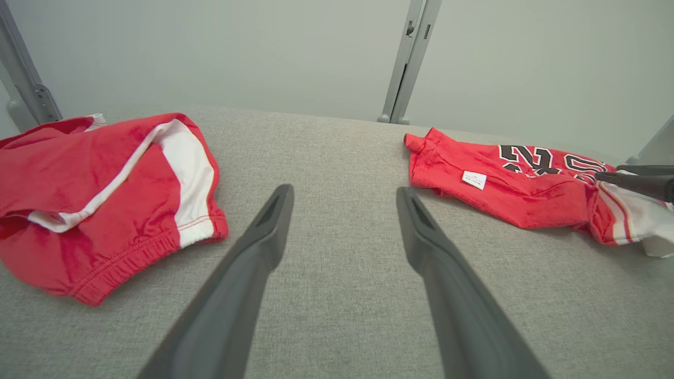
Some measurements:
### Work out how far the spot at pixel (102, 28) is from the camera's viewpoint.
The camera is 23.7 inches from the spot at pixel (102, 28).

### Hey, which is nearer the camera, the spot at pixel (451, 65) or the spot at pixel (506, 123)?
Looks like the spot at pixel (451, 65).

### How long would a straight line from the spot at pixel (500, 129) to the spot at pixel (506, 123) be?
Looks like 1.0 inches.

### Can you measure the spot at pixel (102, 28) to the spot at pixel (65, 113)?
roughly 12.1 inches

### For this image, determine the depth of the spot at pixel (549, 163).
Estimated at 14.4 inches.

